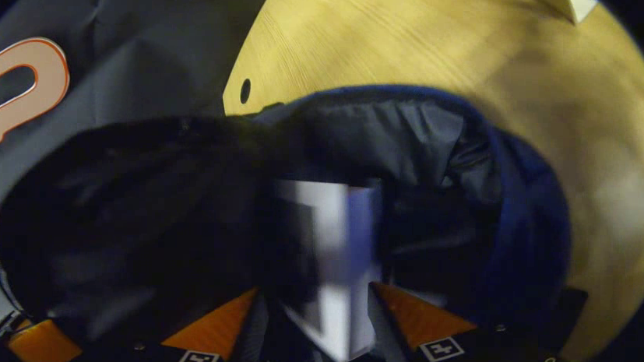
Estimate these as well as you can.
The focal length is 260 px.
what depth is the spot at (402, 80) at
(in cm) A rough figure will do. around 19 cm
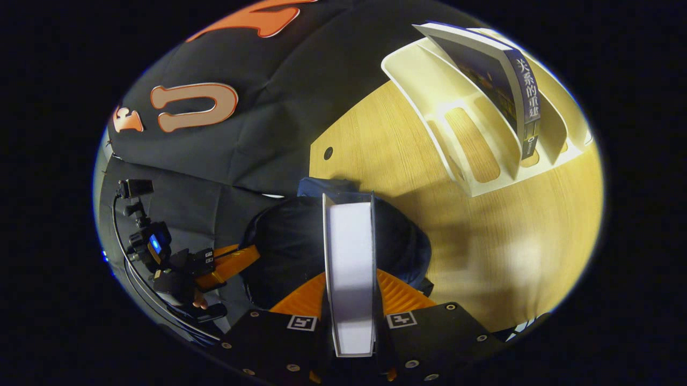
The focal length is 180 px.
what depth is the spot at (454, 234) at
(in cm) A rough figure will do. around 25 cm
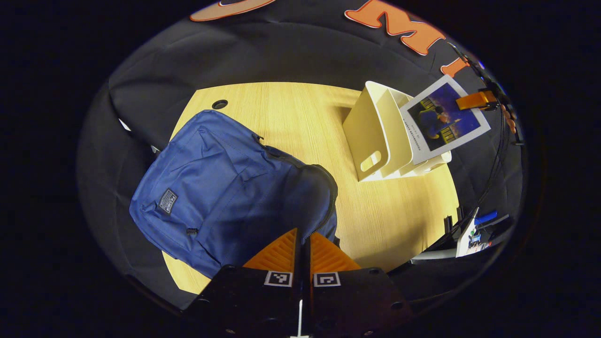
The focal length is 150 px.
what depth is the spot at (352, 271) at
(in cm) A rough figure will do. around 7 cm
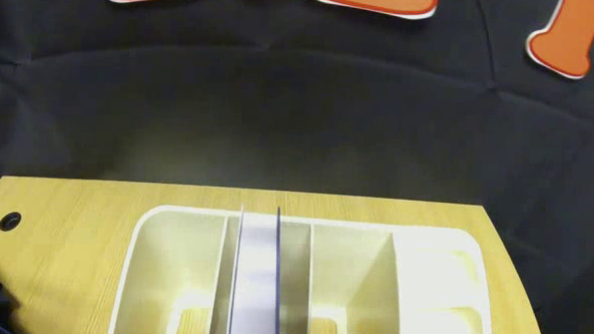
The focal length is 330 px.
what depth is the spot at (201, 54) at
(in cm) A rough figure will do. around 35 cm
